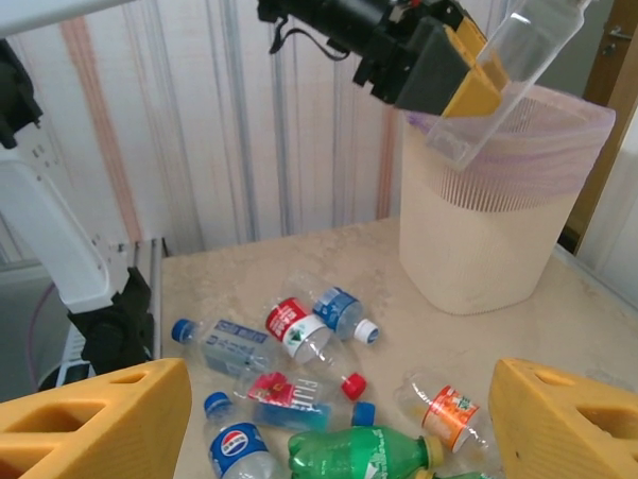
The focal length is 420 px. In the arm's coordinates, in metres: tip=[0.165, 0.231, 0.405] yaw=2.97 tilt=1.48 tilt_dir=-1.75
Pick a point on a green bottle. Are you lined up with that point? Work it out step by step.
Green bottle: pixel (357, 455)
Spot straight below the gripper: below the image
Gap right in the image ≈ 0.028 m
Gap up in the image ≈ 0.171 m
Image right, in the arm's axes = (cos(yaw), sin(yaw)) = (cos(2.97), sin(2.97)) = (-0.985, 0.171)
Image up, in the arm's axes = (-sin(yaw), cos(yaw)) = (-0.171, -0.985)
Move = gap right × image right + gap up × image up = 0.028 × (-0.985, 0.171) + 0.171 × (-0.171, -0.985) = (-0.057, -0.164) m
Target = tip + move = (0.165, 0.231) + (-0.057, -0.164) = (0.108, 0.067) m
Length of the move = √((-0.057)² + (-0.164)²) = 0.174 m
Lined up (within 0.02 m)? 0.174 ≥ 0.02, so no
